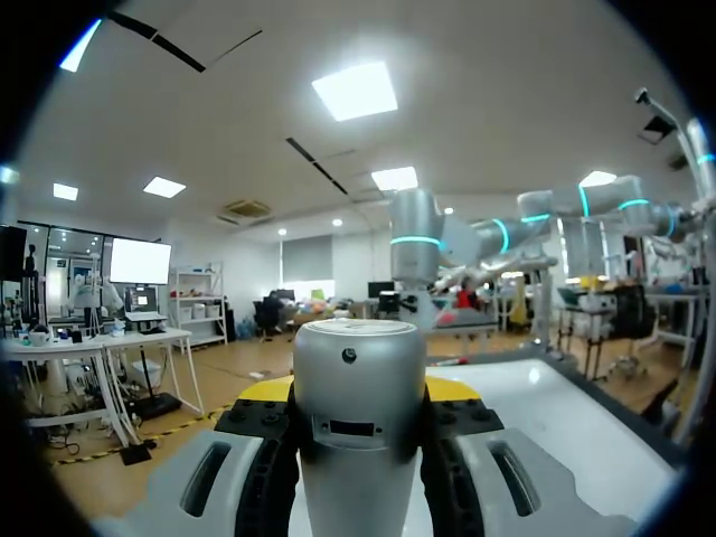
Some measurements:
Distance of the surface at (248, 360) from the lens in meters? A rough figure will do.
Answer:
approx. 3.1 m
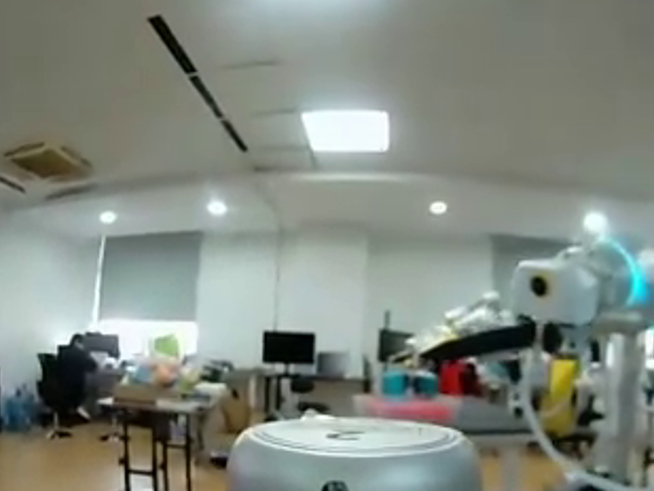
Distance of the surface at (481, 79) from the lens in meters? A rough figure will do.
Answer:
approx. 2.6 m
